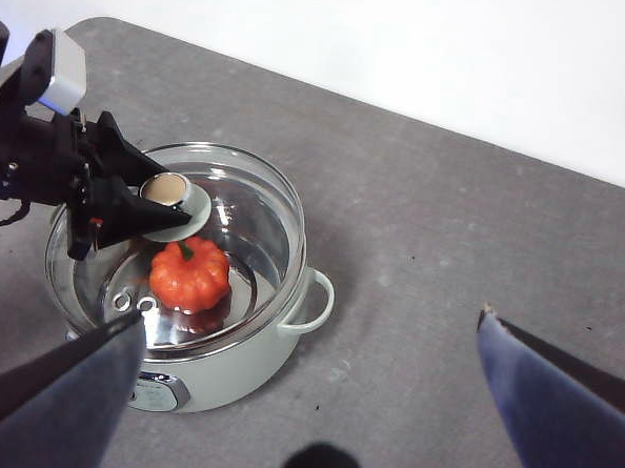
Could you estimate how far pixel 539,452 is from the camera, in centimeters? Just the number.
10.2

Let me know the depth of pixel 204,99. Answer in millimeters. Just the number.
820

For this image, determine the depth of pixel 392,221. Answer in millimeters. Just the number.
673

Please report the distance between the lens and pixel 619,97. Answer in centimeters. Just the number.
66.0

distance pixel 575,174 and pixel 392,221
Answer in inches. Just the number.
12.8

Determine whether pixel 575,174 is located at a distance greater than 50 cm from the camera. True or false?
true

